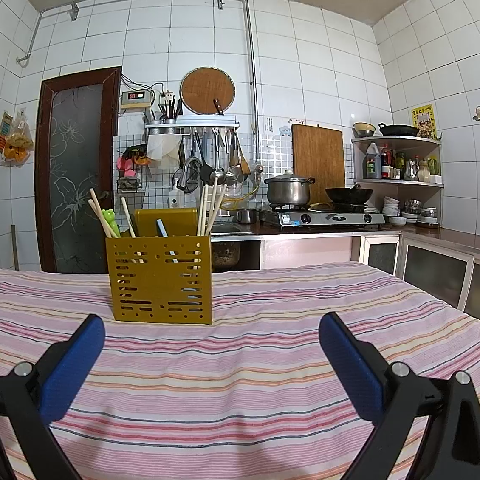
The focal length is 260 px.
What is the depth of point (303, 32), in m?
1.570
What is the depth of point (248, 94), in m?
1.615
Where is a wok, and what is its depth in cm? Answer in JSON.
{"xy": [350, 195], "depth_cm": 136.1}
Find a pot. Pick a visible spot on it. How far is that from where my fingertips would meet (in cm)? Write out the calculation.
Where the fingertips would meet: at (212, 309), depth ≈ 12.9 cm
Pot: at (288, 188), depth ≈ 132.9 cm
Forward = object depth − fingertip depth = 132.9 − 12.9 = 120.0 cm
Right of the fingertips ≈ 41.3 cm
Down from the fingertips ≈ -29.5 cm
Distance = √(forward² + right² + down²) = √(120.0² + 41.3² + (-29.5)²) = 130.3 cm
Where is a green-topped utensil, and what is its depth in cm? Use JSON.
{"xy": [110, 218], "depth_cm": 35.7}
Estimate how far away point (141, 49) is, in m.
1.479
